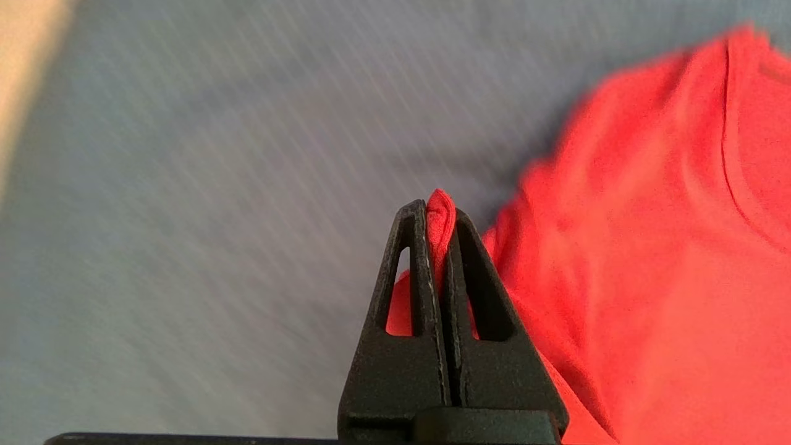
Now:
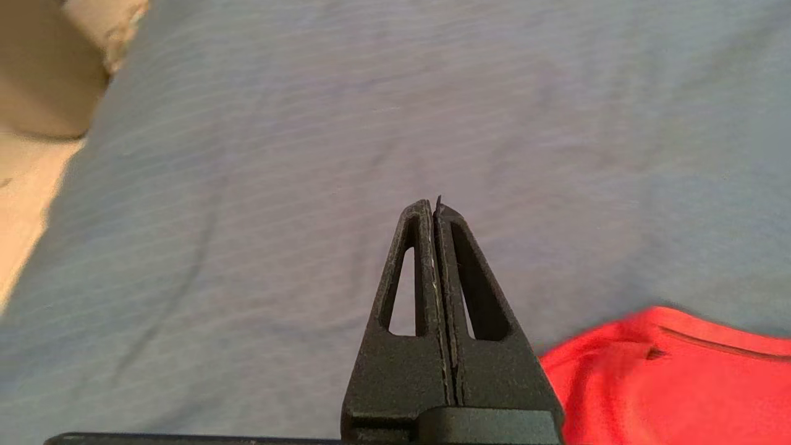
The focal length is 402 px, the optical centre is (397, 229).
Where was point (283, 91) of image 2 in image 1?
out of view
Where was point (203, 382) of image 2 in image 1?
[325, 28]
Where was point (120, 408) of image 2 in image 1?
[247, 35]
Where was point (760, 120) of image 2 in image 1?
out of view
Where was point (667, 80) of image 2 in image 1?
out of view
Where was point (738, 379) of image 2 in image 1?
out of view
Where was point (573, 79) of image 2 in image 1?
out of view
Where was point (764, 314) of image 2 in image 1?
out of view
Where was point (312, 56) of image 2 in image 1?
out of view
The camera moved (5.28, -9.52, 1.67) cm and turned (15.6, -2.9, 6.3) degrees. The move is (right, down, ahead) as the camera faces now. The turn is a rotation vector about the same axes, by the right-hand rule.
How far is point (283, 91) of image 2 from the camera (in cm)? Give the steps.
Match in image 1: out of view, so can't triangulate
Estimated depth ≈ 19.9 cm
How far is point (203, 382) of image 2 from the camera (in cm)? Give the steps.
Match in image 1: (325, 28)
Lens distortion: small
Corrected for the turn = (325, 28) rotated by (-15.6, 2.9, -6.3) degrees = (337, 159)
Disparity in y = 159 − 382 = -223 px
Pixels from centre = 159 − 229 = -70 px
Depth = (focal length × move down − pixels from centre × move ahead) / disparity = (402 × (-9.52) − (-70) × 1.67) / (-223) = (-3827.04 − (-116.9)) / (-223) = -3710.14 / (-223) = 16.6 cm
